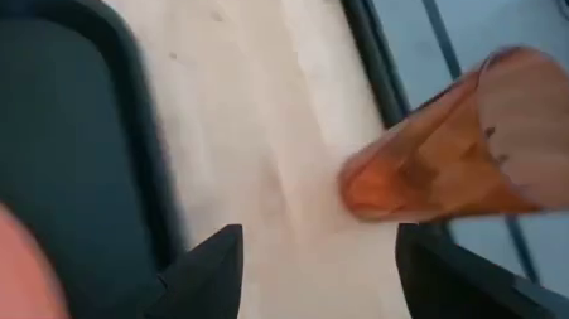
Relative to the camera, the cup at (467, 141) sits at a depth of 21 cm.
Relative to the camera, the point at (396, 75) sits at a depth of 35 cm.
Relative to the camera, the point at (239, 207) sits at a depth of 29 cm.
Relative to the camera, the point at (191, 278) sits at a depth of 7 cm.
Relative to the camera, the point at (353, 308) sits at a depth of 30 cm.
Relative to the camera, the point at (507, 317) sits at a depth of 6 cm.
